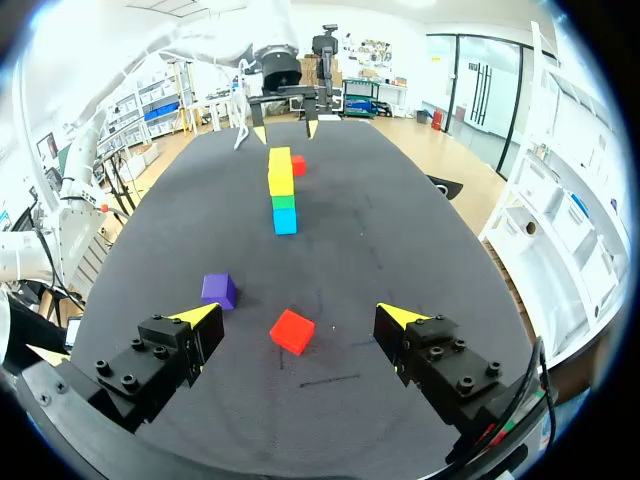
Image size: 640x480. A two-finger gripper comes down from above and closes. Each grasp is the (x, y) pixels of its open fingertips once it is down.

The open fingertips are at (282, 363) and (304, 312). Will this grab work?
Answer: Yes

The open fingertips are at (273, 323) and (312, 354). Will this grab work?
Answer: Yes

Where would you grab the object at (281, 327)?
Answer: [[271, 323], [317, 349]]

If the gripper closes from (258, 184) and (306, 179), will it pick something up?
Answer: Yes

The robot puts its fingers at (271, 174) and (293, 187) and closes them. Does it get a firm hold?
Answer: No

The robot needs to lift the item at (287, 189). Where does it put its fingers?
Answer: [[264, 182], [300, 179]]

